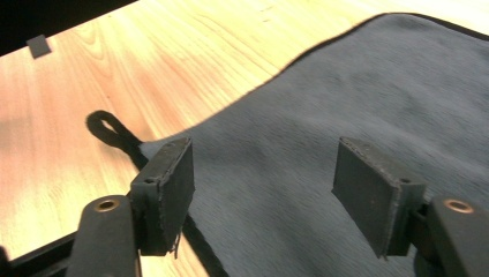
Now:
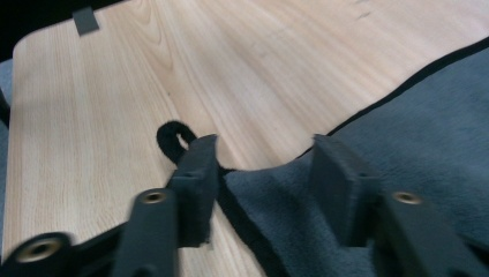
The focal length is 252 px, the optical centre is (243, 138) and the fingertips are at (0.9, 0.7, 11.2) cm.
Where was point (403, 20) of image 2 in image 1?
[293, 22]
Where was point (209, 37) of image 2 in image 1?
[142, 50]
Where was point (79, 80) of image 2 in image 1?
[34, 94]
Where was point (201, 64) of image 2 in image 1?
[134, 71]
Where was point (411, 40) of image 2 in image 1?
[297, 37]
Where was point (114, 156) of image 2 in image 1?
[63, 147]
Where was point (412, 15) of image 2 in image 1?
[300, 18]
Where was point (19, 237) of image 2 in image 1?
out of view
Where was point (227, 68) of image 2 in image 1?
[155, 72]
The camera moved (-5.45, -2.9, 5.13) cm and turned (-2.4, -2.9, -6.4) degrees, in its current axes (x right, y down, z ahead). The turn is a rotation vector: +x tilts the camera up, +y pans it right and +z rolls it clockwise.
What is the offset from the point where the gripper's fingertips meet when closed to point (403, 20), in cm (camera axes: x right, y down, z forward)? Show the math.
In image 1: (293, 22)
Lens distortion: small
Without the rotation = (293, 22) rotated by (2.4, 2.9, 6.4) degrees = (321, 15)
Parallax in x = 321 − 403 = -82 px
Pixels from centre = 321 − 243 = 78 px
Depth = (focal length × move right − pixels from centre × move ahead) / parallax = (252 × (-5.45) − 78 × 5.13) / (-82) = (-1373.4 − 400.14) / (-82) = -1773.54 / (-82) = 21.6 cm
Right of the camera ≈ 13.8 cm
Down from the camera ≈ -10.3 cm
From the fingertips = (right, down, depth) − fingertips = (13.8, -10.3, 21.6) − (0.9, 0.7, 11.2) = (12.9, -11.0, 10.4) cm
Between the fingers? no
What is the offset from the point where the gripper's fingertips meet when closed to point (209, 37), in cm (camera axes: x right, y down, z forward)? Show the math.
In image 1: (142, 50)
Lens distortion: small
Without the rotation = (142, 50) rotated by (2.4, 2.9, 6.4) degrees = (166, 30)
Parallax in x = 166 − 209 = -43 px
Pixels from centre = 166 − 243 = -77 px
Depth = (focal length × move right − pixels from centre × move ahead) / parallax = (252 × (-5.45) − (-77) × 5.13) / (-43) = (-1373.4 − (-395.01)) / (-43) = -978.39 / (-43) = 22.8 cm
Right of the camera = (x − centre x) × depth / focal length = (209 − 243) × 22.8 / 252 = -3.1 cm
Down from the camera = (y − centre y) × depth / focal length = (37 − 138) × 22.8 / 252 = -9.1 cm
From the fingertips = (right, down, depth) − fingertips = (-3.1, -9.1, 22.8) − (0.9, 0.7, 11.2) = (-4.0, -9.8, 11.6) cm
Between the fingers? no
